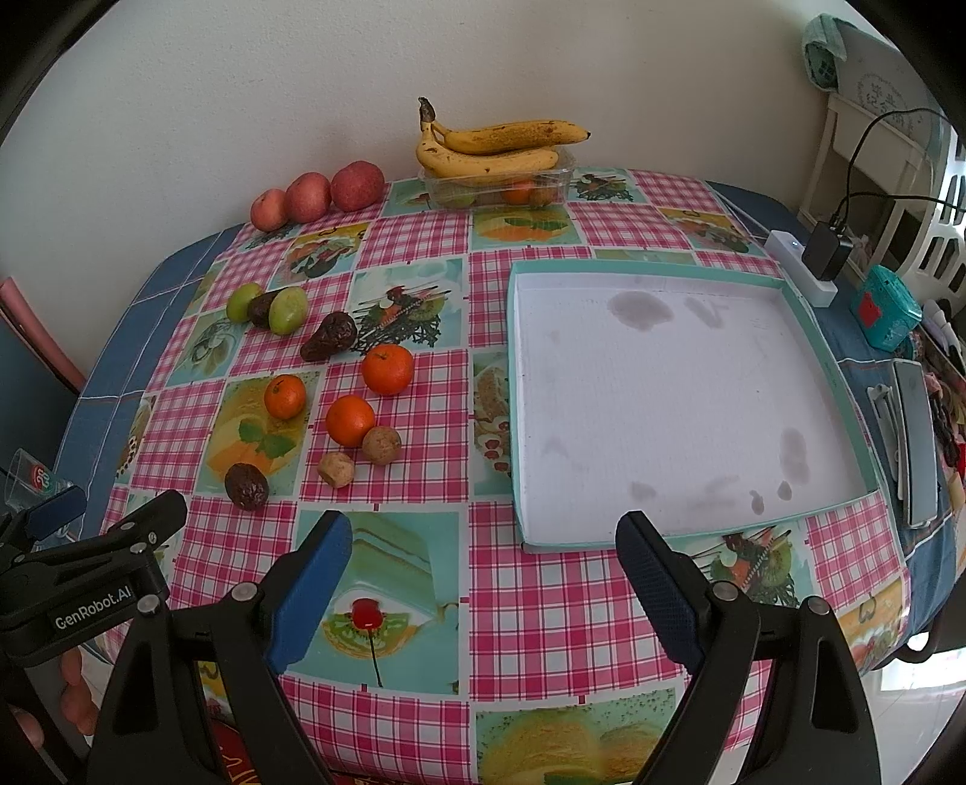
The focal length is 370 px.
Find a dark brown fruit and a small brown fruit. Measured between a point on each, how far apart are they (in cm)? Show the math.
Dark brown fruit: at (246, 486), depth ≈ 22.1 cm
Small brown fruit: at (380, 445), depth ≈ 23.2 cm
Offset across the image ≈ 10.6 cm
Depth offset = 23.2 - 22.1 = 1.1 cm
Straight-line distance = √(offset across the image² + depth offset²) = √(10.6² + 1.1²) = 10.7 cm
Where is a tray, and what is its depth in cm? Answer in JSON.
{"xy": [689, 396], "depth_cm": 24.8}
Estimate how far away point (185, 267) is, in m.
0.48
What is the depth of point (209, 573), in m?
0.21
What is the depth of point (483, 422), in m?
0.26
